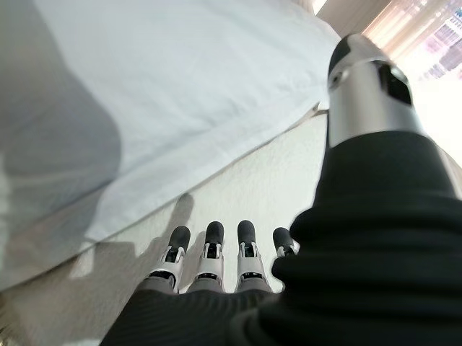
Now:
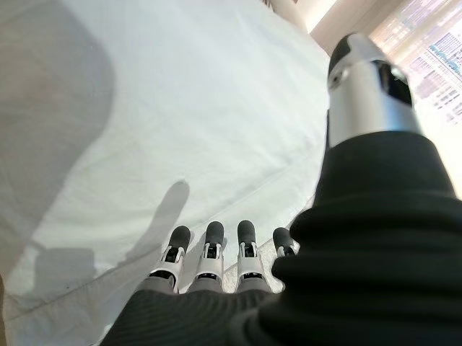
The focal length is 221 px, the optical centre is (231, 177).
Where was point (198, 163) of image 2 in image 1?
[128, 138]
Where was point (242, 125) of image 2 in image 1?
[173, 105]
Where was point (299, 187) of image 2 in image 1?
[227, 157]
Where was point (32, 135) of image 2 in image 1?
out of view
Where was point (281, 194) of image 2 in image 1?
[207, 163]
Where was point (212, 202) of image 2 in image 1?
[138, 169]
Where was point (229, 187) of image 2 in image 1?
[155, 157]
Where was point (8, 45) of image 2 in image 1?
out of view
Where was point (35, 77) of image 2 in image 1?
out of view
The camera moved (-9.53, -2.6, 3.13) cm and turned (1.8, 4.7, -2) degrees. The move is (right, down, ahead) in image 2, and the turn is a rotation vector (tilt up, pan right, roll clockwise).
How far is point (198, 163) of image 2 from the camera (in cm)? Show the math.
Match in image 1: (128, 138)
Lens distortion: small
Corrected for the turn = (128, 138) rotated by (-1.8, -4.7, 2) degrees = (107, 140)
Shift in x = 107 - 198 = -91 px
Pixels from centre = 107 - 231 = -124 px
Depth = (focal length · move right - pixels from centre · move ahead) / shift = (221 · (-9.53) - (-124) · 3.13) / (-91) = (-2106.13 - (-388.12)) / (-91) = -1718.01 / (-91) = 18.9 cm
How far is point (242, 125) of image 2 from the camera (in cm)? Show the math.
Match in image 1: (173, 105)
Lens distortion: small
Corrected for the turn = (173, 105) rotated by (-1.8, -4.7, 2) degrees = (156, 109)
Shift in x = 156 - 242 = -86 px
Pixels from centre = 156 - 231 = -75 px
Depth = (focal length · move right - pixels from centre · move ahead) / shift = (221 · (-9.53) - (-75) · 3.13) / (-86) = (-2106.13 - (-234.75)) / (-86) = -1871.38 / (-86) = 21.8 cm
